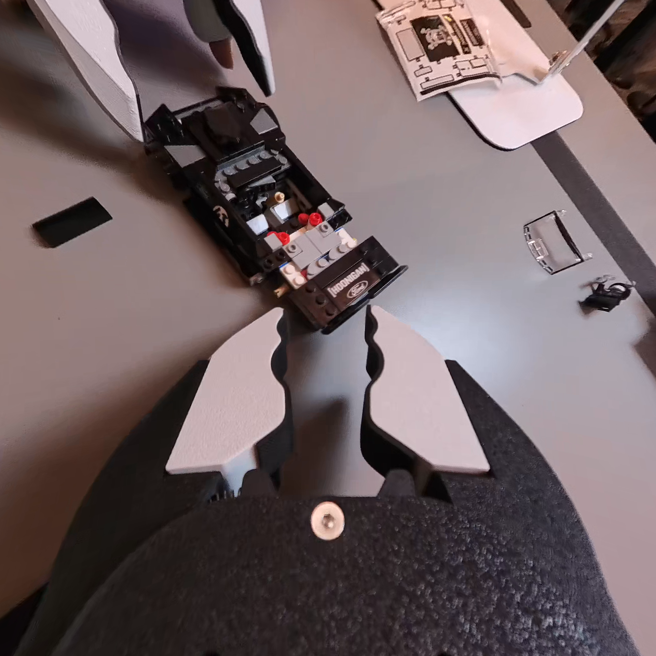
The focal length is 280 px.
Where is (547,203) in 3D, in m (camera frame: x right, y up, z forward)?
(0.200, 0.114, 0.251)

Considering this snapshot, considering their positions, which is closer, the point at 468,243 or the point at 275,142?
the point at 275,142

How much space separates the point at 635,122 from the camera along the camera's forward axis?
328mm

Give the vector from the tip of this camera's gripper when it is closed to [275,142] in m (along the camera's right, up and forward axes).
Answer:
(-0.031, 0.103, 0.021)

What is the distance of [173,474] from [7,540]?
0.12m

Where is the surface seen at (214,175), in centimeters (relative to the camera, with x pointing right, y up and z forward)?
(-6.2, 8.4, 15.1)

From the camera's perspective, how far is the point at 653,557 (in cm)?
18.2

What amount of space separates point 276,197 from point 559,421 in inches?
9.48

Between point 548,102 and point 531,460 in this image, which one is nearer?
point 531,460

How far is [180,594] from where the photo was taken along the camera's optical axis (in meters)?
0.04

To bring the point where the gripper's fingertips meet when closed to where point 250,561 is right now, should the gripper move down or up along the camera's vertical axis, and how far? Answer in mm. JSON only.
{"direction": "down", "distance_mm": 46}

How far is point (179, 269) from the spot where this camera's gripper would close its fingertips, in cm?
9.0

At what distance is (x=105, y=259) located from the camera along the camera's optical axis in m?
0.15

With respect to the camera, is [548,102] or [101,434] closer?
[101,434]

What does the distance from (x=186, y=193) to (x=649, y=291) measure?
39.4 centimetres

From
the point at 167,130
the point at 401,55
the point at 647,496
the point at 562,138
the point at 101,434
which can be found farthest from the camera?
the point at 562,138

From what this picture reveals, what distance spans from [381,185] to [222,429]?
20.6 centimetres

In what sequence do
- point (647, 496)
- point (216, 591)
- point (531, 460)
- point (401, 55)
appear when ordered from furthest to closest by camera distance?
point (401, 55) → point (647, 496) → point (531, 460) → point (216, 591)

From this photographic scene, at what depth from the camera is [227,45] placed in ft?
0.62

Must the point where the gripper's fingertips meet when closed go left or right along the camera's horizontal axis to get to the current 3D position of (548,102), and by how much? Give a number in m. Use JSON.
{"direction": "right", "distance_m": 0.231}

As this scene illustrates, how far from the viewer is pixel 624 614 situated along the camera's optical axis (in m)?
0.17

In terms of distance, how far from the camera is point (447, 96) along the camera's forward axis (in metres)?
0.26

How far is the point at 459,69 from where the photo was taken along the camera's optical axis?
0.25 m

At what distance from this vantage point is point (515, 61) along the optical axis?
0.29 metres

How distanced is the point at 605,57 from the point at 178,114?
2.02m

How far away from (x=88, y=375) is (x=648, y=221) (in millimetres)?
486

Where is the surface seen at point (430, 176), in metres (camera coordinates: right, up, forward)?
(0.084, 0.124, 0.225)
